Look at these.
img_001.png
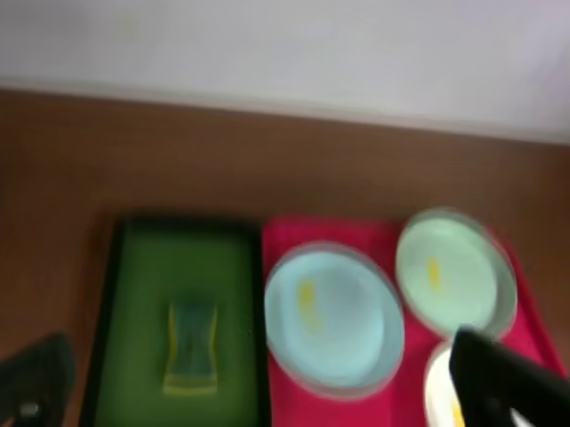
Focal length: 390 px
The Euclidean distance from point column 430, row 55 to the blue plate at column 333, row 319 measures 462 millimeters.
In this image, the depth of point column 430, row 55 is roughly 649 millimeters.
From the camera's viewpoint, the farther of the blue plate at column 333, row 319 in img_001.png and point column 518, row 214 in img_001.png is point column 518, row 214 in img_001.png.
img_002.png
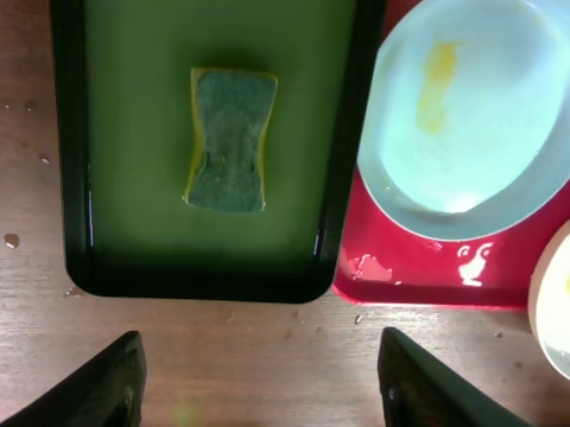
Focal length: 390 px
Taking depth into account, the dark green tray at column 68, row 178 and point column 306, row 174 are 164 millimeters apart.
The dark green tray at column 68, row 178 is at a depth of 241 millimeters.
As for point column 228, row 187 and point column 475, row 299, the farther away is point column 475, row 299.
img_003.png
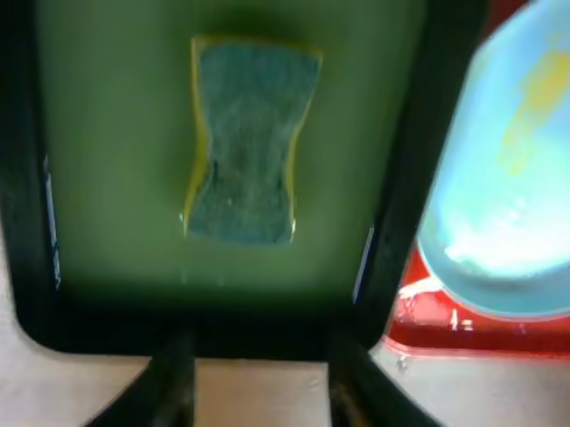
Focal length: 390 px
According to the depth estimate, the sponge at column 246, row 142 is 170 millimeters from the camera.
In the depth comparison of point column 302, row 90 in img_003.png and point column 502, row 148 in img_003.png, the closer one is point column 302, row 90 in img_003.png.
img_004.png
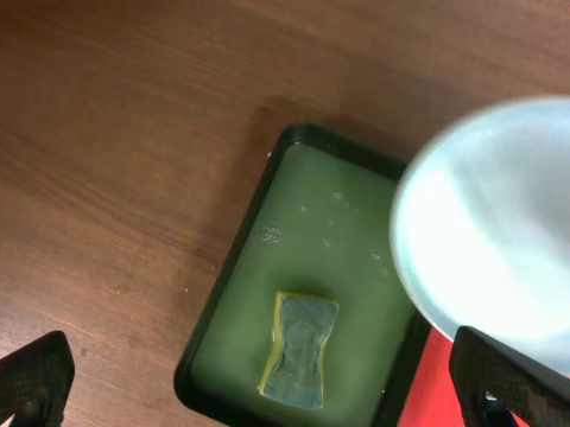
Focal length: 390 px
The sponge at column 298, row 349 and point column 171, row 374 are 123 millimeters apart.
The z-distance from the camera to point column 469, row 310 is 280 millimeters.
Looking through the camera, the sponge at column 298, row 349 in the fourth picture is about 335 millimeters away.
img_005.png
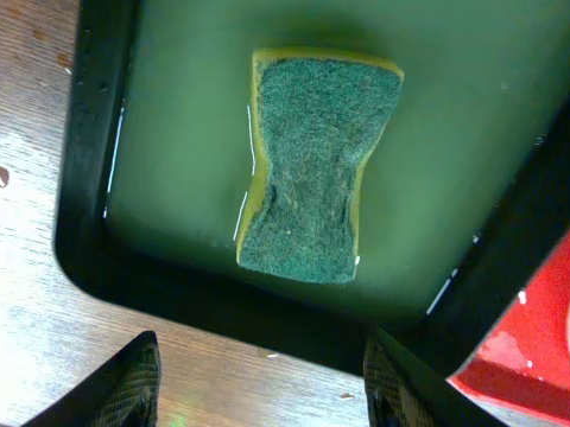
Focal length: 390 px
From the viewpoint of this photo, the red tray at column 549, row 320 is 213 millimeters away.
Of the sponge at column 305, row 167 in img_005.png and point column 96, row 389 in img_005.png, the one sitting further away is the sponge at column 305, row 167 in img_005.png.
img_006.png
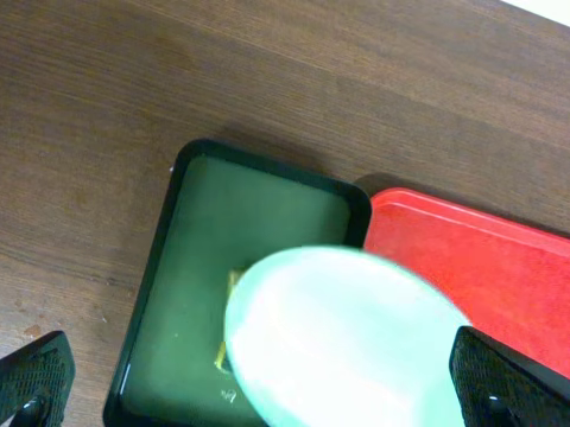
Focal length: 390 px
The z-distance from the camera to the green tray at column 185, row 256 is 366 millimeters.
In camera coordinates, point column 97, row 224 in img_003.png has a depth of 198 millimeters.
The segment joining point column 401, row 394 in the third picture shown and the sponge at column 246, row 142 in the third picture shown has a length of 128 millimeters.
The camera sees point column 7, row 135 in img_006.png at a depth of 344 millimeters.
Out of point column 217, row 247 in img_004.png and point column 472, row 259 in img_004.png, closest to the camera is point column 472, row 259 in img_004.png.
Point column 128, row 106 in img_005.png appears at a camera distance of 164 millimeters.
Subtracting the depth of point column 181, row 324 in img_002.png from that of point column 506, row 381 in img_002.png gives 84 millimeters.
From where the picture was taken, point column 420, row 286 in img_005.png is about 200 millimeters away.
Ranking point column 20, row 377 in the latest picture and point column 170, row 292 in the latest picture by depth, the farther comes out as point column 170, row 292 in the latest picture.
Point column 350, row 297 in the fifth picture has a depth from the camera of 204 millimeters.
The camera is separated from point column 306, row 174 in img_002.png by 291 millimeters.
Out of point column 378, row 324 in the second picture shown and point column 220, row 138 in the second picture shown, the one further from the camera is point column 378, row 324 in the second picture shown.
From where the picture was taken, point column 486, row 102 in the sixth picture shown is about 456 millimeters away.
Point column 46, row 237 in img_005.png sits 202 millimeters from the camera.
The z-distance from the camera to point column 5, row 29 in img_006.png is 348 millimeters.
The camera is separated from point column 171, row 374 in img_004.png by 353 millimeters.
